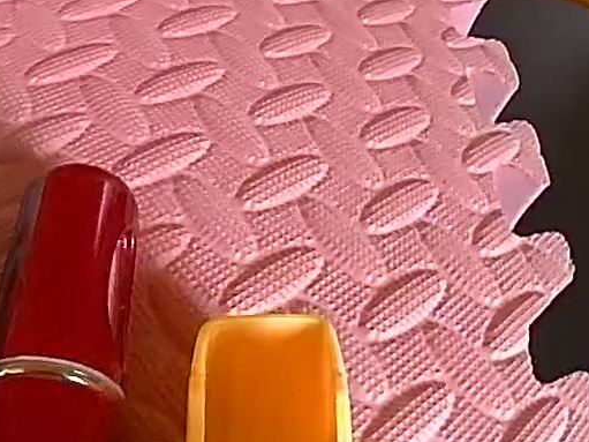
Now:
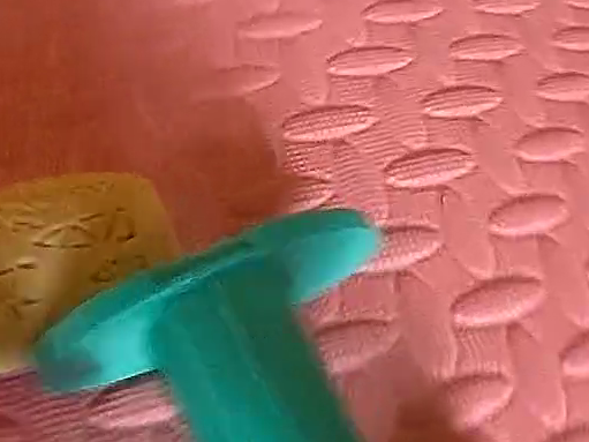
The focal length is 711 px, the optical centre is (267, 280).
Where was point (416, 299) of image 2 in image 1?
out of view
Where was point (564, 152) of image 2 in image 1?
out of view
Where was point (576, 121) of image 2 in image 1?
out of view
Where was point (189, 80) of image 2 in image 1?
out of view
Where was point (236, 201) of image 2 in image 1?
out of view
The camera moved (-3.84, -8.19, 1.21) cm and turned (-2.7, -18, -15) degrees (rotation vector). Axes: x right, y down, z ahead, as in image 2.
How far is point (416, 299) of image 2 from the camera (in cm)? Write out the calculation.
Same point in image 1: out of view, so can't triangulate
Depth ~ 18.1 cm
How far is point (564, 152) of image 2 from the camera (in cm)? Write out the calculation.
Same point in image 1: out of view, so can't triangulate
Depth ~ 21.1 cm
